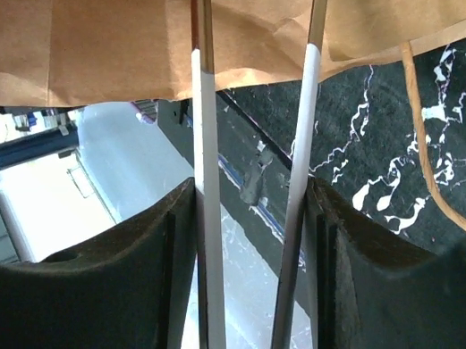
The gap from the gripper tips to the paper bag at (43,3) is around 0.143 m.
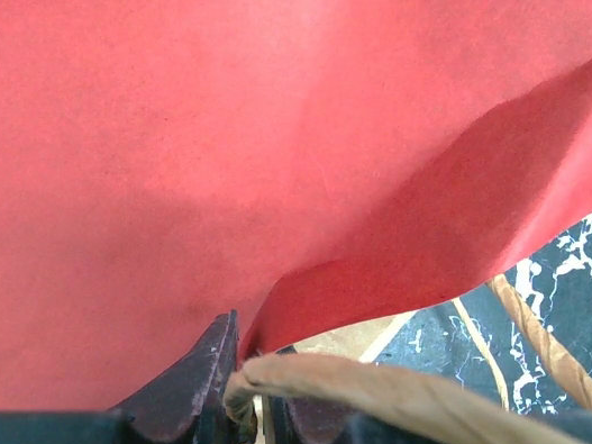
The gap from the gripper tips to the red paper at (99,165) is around 0.126 m.
